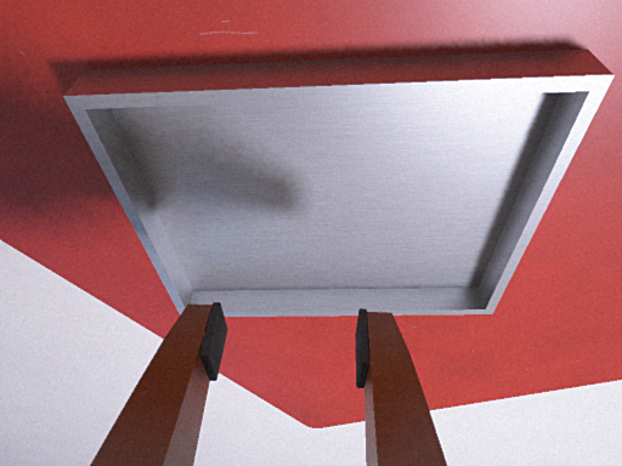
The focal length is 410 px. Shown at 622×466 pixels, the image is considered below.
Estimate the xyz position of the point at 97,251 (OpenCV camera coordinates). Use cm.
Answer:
(-9.6, 0.8, 18.6)

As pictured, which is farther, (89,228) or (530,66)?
(89,228)

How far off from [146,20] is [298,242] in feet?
0.314

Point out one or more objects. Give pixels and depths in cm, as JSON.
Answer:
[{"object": "tray", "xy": [340, 175], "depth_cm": 14.7}]

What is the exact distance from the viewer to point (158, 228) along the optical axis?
16.3 centimetres

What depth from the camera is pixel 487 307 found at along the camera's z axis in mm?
185

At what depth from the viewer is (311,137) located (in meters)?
0.135

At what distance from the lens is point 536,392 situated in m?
0.291

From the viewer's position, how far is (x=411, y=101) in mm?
125

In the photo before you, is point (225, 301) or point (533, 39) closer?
point (533, 39)

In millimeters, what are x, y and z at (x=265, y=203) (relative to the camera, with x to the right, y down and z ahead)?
(-17, -11, 157)

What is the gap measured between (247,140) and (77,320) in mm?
167

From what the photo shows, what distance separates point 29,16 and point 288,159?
82 millimetres

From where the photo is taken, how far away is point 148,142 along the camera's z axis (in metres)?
0.138

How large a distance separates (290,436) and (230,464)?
0.124 m

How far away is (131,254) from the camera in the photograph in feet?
0.612

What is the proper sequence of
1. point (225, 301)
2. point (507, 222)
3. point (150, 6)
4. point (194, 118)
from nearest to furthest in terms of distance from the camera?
point (150, 6)
point (194, 118)
point (507, 222)
point (225, 301)

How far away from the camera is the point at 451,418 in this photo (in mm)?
333
